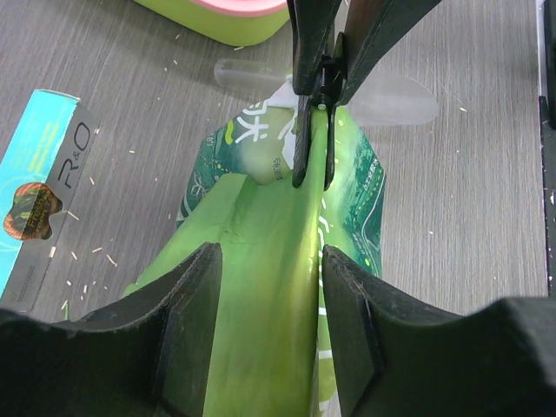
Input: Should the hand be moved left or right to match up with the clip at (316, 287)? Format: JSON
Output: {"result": "right"}
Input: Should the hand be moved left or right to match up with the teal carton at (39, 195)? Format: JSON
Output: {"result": "left"}
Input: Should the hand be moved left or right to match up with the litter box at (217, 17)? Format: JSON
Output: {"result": "left"}
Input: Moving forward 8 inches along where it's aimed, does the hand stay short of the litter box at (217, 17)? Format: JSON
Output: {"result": true}
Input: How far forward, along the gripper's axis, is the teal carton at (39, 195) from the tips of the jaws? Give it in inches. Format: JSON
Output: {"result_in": 4.2}
